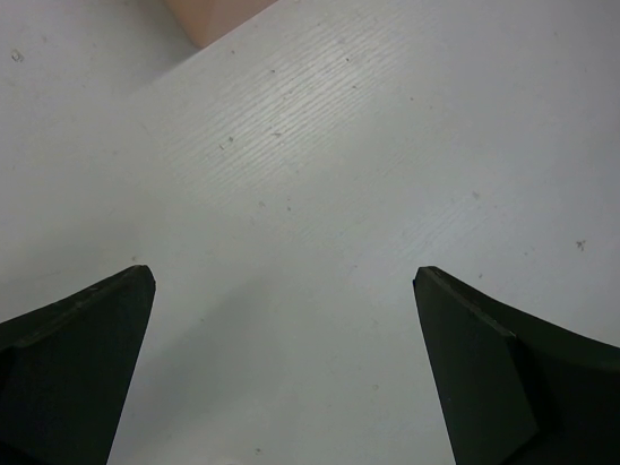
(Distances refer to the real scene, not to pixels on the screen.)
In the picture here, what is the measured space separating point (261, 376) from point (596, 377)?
0.838 ft

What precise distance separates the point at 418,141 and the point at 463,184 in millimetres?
48

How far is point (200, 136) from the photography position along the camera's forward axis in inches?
10.69

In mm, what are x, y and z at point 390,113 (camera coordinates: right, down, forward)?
(56, -82, 307)

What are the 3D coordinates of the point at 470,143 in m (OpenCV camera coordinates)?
(0.118, -0.066, 0.327)

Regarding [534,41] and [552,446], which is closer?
[552,446]

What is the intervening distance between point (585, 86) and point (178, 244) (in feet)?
1.11

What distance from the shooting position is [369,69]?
0.30m

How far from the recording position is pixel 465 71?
12.67 inches

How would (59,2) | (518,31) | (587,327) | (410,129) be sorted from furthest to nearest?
(587,327) > (518,31) > (410,129) > (59,2)

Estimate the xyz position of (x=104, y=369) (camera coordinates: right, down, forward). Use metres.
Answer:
(-0.054, 0.036, 0.114)

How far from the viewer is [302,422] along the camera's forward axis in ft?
1.00

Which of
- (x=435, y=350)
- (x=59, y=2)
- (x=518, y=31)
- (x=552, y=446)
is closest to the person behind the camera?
(x=552, y=446)

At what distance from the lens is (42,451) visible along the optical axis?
0.285 feet

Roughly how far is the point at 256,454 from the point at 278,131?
0.21 metres

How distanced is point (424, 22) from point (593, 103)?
0.16 m

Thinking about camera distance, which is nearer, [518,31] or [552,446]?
[552,446]

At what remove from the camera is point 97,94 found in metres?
0.25

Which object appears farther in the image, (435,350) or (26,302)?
(26,302)

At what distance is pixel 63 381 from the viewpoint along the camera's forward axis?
95mm

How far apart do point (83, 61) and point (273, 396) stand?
0.785 feet

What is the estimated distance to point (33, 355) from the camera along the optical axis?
0.08 meters

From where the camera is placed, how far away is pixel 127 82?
0.26 m
